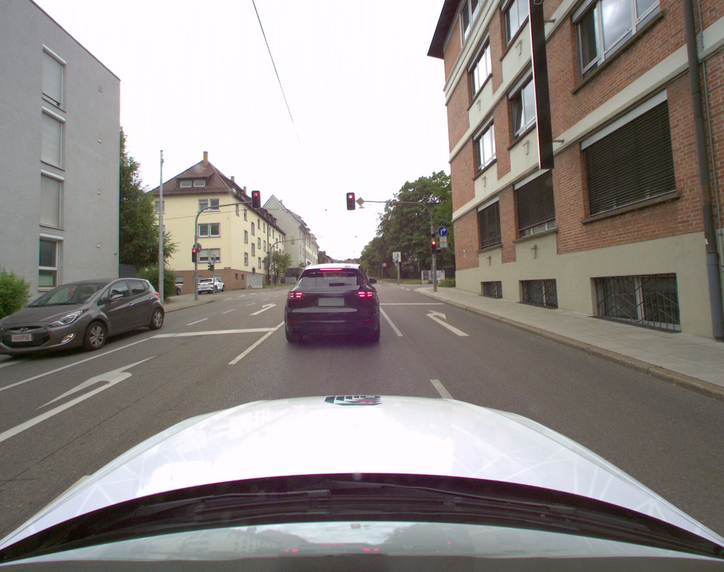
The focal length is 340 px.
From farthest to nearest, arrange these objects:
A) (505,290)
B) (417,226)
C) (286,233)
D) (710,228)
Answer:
(286,233)
(417,226)
(505,290)
(710,228)

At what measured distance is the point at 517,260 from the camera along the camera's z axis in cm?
1339

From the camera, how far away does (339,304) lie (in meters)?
6.63

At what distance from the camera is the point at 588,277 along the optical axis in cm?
949

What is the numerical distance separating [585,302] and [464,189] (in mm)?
10936

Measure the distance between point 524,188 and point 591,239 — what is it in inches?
164

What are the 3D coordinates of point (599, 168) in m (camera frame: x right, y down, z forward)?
(6.18, -3.04, 9.03)

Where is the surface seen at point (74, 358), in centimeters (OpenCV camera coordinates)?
(-577, 143, 664)

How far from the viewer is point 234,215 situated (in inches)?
1545

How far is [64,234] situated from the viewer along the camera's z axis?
48.7 feet

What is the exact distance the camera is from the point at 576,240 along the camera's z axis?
9.93 metres

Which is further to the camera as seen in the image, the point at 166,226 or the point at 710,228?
the point at 166,226

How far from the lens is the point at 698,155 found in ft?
20.6

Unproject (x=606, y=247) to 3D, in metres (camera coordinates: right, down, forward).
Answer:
(6.07, -0.96, 8.73)

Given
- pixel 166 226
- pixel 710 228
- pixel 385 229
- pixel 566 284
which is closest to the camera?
pixel 710 228

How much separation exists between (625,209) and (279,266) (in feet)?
161

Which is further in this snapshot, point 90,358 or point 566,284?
point 566,284

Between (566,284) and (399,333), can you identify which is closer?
(399,333)

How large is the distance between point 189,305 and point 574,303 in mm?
16852

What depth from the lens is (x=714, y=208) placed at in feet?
20.4

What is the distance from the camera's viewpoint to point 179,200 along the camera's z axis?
37724mm

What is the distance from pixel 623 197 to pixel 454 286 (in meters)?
15.4

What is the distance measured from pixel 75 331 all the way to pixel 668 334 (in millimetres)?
12065
